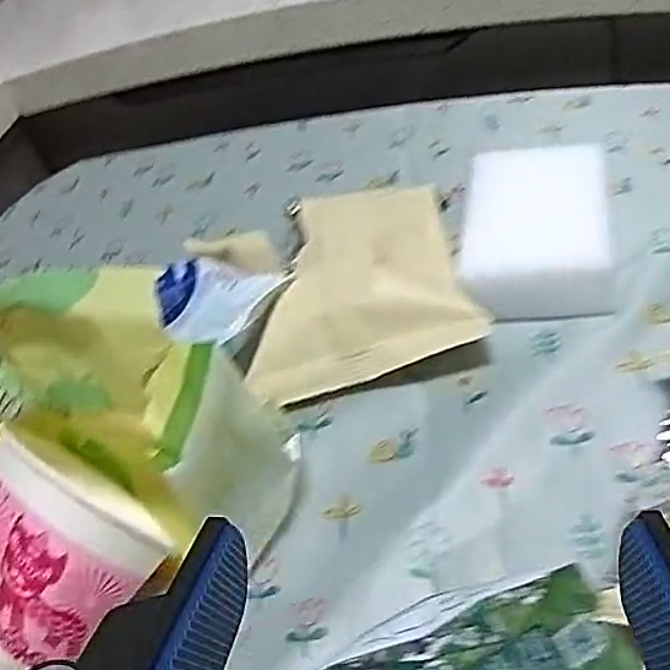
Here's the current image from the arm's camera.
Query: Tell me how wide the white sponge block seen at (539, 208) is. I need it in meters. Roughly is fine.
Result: 0.07m
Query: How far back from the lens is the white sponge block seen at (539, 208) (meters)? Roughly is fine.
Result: 0.35m
